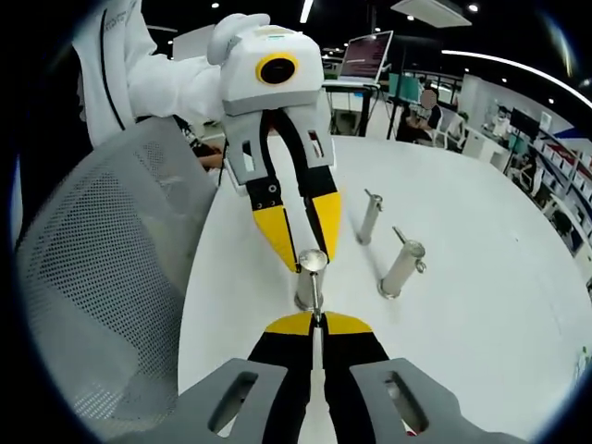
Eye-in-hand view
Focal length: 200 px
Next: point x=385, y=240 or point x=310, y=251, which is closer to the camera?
Point x=310, y=251.

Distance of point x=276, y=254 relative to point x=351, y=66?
~886mm.

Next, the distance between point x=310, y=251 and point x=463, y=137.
~3657mm.

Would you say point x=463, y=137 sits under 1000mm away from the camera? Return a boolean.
False

